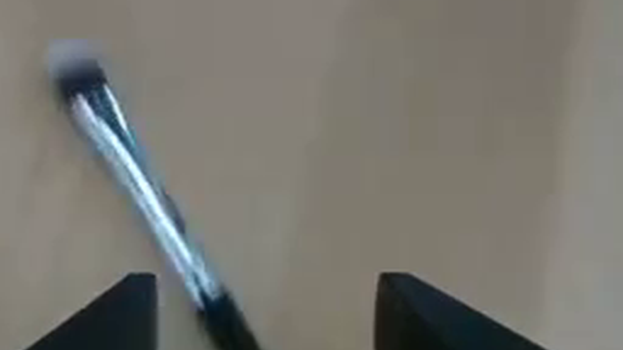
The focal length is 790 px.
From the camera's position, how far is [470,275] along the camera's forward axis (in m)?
0.16

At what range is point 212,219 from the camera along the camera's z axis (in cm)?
14.3

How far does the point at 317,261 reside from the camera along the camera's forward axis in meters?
0.15

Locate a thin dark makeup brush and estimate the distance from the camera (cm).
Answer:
(147, 205), 13.8 cm

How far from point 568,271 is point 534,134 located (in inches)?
1.13

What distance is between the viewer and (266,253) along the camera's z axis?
0.474 feet

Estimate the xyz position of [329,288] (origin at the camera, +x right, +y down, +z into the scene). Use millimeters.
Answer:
(3, 21, 146)

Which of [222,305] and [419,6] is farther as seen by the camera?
[419,6]

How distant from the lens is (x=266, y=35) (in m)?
0.16

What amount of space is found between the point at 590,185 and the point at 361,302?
92 millimetres

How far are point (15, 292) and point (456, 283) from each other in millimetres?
81

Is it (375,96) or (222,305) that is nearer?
(222,305)

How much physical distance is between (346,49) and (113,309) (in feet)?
0.30

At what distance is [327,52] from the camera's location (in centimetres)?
16.2

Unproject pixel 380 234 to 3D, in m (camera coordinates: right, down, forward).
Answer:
(0.012, 0.011, 0.153)

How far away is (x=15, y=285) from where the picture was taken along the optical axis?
0.418ft

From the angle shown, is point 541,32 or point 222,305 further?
point 541,32

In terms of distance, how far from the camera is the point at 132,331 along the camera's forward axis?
0.273ft
